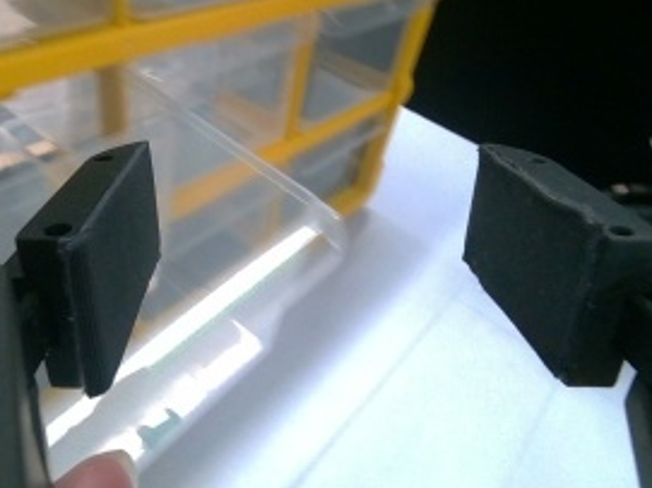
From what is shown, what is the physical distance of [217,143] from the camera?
0.18 m

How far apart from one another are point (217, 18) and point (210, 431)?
0.23 meters

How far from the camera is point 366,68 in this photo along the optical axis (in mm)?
364

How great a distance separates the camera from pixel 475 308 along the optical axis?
16.92 inches

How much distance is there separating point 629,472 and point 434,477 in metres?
0.14

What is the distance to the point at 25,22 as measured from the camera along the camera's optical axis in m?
0.16

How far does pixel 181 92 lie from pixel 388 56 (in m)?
0.19

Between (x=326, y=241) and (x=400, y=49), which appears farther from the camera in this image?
(x=400, y=49)

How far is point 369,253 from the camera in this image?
44.8 centimetres

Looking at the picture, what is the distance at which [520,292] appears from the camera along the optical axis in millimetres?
102

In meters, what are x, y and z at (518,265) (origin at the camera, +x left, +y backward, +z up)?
(-0.036, -0.103, -0.004)

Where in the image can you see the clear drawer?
(227, 215)

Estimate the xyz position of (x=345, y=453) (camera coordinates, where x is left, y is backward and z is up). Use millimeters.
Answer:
(-11, -315, -124)

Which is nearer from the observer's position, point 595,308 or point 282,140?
point 595,308

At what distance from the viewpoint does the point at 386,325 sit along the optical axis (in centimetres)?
39.4

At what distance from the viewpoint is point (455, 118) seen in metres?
0.80

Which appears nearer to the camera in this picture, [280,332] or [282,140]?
[282,140]

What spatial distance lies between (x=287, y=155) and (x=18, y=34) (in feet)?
0.61
